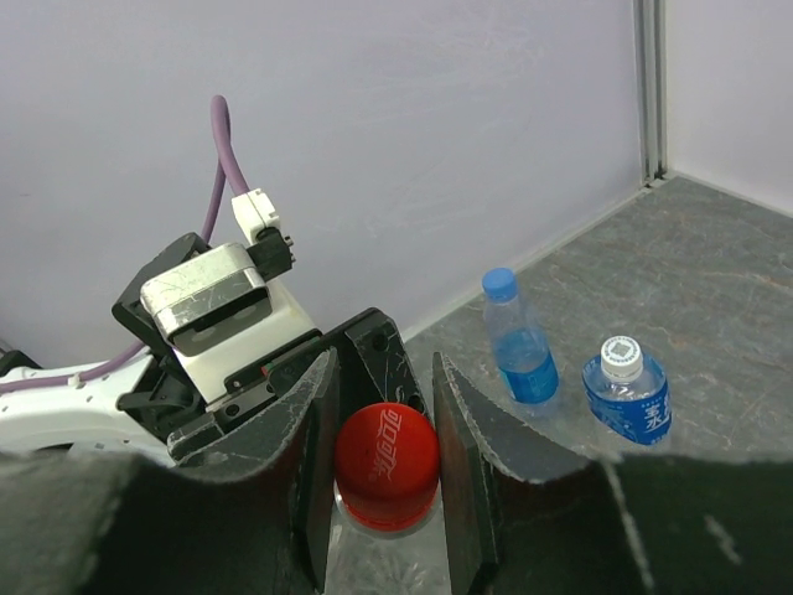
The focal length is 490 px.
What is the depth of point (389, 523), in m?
0.123
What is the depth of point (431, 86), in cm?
65.9
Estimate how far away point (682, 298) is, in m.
0.645
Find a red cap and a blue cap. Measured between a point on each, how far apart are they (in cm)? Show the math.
Red cap: pixel (387, 445), depth ≈ 12.0 cm
Blue cap: pixel (499, 284), depth ≈ 47.0 cm
Offset in the image plane ≈ 11.5 cm
Depth offset = 47.0 - 12.0 = 35.0 cm
Distance = √(offset in the image plane² + depth offset²) = √(11.5² + 35.0²) = 36.8 cm
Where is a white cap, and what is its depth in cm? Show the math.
Location: (621, 362)
Edge pixels: (622, 336), (622, 382)
Size in the image = 382 - 336 = 46 px
Actual size ≈ 3.7 cm
Distance = focal length · actual size / size in the image = 490 · 3.7 / 46 = 39.4 cm
